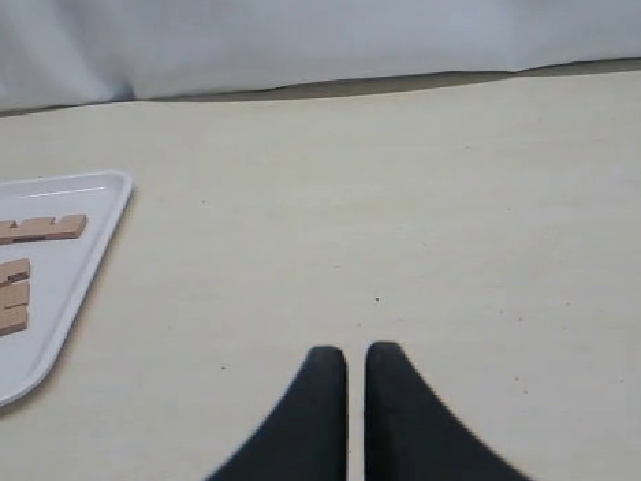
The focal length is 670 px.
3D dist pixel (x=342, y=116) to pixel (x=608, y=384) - 0.389m.
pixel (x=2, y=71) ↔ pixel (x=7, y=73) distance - 0.006m.
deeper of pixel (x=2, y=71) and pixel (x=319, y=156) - Pixel (x=2, y=71).
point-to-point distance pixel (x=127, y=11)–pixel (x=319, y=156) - 0.277m.
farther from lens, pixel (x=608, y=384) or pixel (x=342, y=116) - Pixel (x=342, y=116).
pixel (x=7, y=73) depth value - 0.757m.
